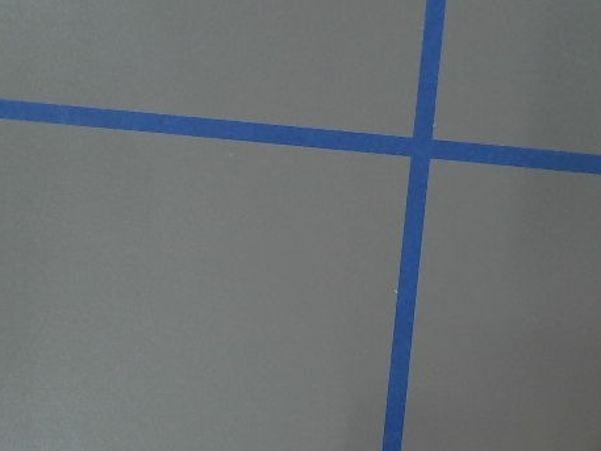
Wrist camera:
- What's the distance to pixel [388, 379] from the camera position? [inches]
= 12.5
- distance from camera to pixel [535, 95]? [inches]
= 12.4
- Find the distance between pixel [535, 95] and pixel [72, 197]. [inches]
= 9.7
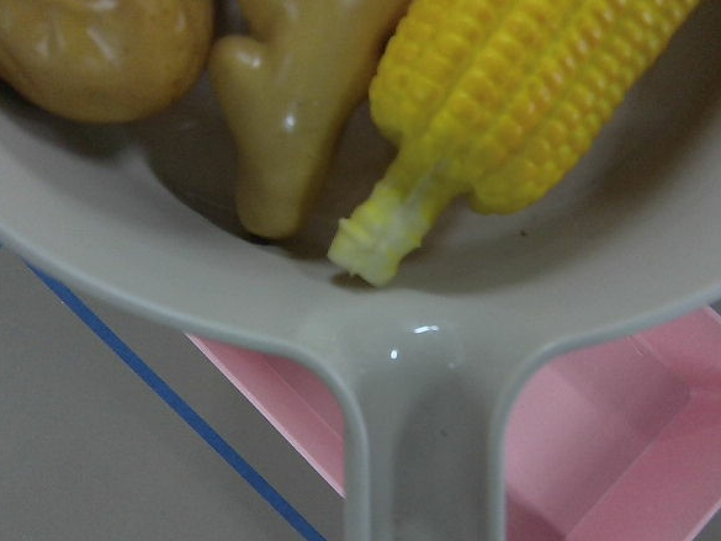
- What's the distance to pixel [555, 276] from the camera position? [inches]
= 5.3
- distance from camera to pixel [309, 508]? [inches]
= 16.9
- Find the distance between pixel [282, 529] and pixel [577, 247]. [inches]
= 14.4
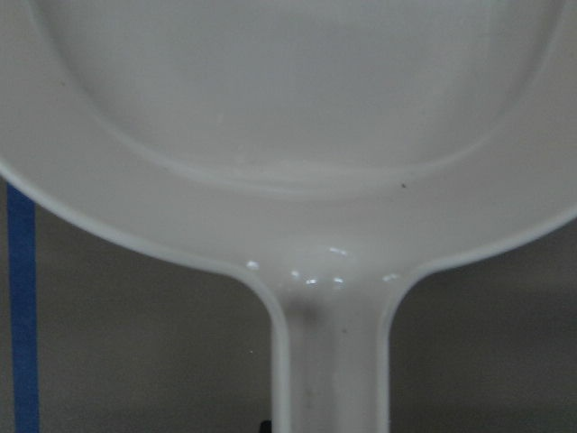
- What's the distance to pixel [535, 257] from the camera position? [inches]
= 7.4
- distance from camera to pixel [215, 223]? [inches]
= 5.3
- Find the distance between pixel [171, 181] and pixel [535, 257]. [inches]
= 6.3
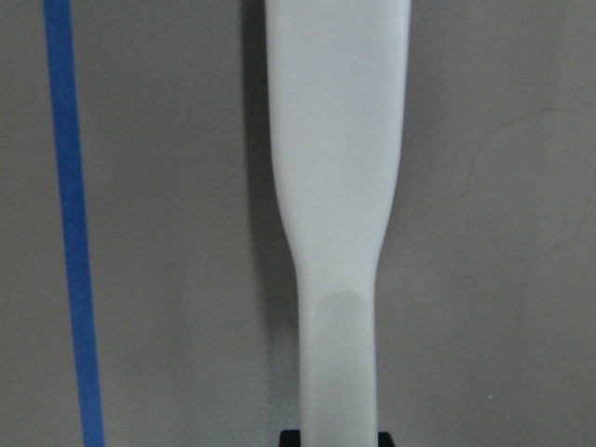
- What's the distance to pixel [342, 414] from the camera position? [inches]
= 5.4
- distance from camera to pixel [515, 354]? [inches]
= 8.5
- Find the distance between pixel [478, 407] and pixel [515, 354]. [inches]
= 1.3
